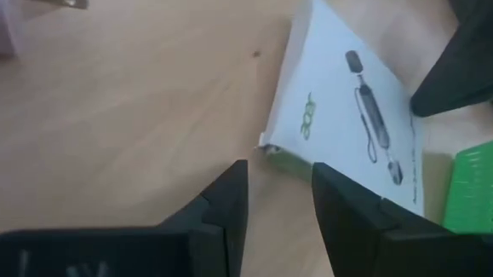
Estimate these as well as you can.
Starting from the current fingertip position, how should the arm move in the gripper frame to reach the pink charger? [centimeters] Tell me briefly.
Go 7.0 centimeters to the left, 5.9 centimeters up and 2.6 centimeters back.
